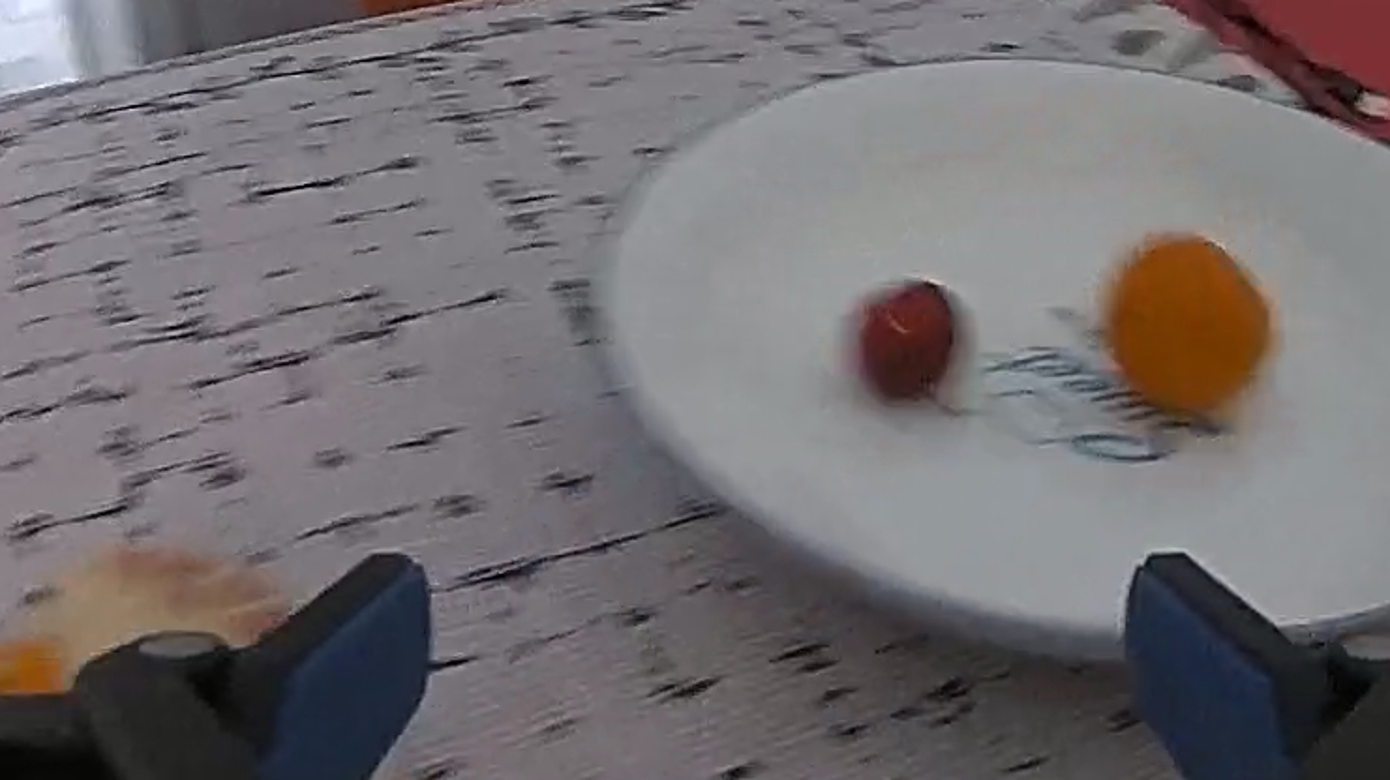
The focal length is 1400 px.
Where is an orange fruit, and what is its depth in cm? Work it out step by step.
Location: (1190, 327)
Edges: (1124, 264), (1244, 385)
Size in the image = sqrt((1244 - 1124)^2 + (385 - 264)^2) = 170 px
Physical size: about 3.6 cm
Depth = focal length * physical size / size in the image = 1400 * 3.6 / 170 = 29.6 cm
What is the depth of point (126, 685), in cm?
8.8
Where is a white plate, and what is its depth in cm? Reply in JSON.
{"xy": [1002, 514], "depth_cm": 26.5}
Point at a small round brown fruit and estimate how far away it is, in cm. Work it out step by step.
Location: (908, 327)
Edges: (908, 282), (908, 400)
Size in the image = 400 - 282 = 118 px
Physical size: about 2.5 cm
Depth = focal length * physical size / size in the image = 1400 * 2.5 / 118 = 29.7 cm
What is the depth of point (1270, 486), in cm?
27.0
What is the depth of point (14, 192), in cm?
37.4
